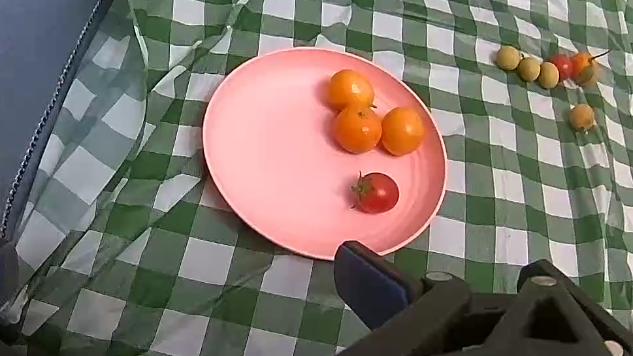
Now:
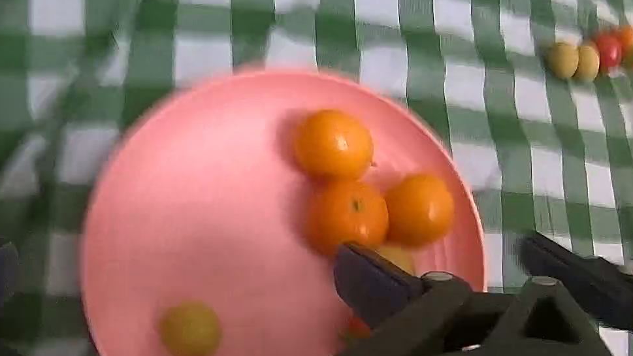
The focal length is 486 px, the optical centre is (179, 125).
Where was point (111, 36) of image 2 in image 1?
[220, 27]
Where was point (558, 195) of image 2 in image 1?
[511, 148]
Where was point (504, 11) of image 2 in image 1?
[479, 39]
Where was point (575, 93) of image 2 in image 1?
[531, 92]
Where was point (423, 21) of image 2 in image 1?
[419, 40]
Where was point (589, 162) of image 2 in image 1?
[540, 135]
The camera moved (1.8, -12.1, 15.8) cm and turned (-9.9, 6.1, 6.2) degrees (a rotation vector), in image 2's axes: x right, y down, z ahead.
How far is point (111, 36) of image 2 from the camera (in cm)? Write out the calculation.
Same point in image 1: (220, 27)
Lens distortion: small
Without the rotation = (220, 27) rotated by (9.9, -6.1, -6.2) degrees = (153, -65)
Disparity in y = -65 - 36 = -101 px
Pixels from centre = -65 - 125 = -190 px
Depth = (focal length × move down - pixels from centre × move ahead) / disparity = (486 × (-12.1) - (-190) × 15.8) / (-101) = (-5880.6 - (-3002)) / (-101) = -2878.6 / (-101) = 28.5 cm
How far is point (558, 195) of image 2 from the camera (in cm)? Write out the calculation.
Same point in image 1: (511, 148)
Lens distortion: too large to triangulate
Estimated depth ≈ 23.9 cm
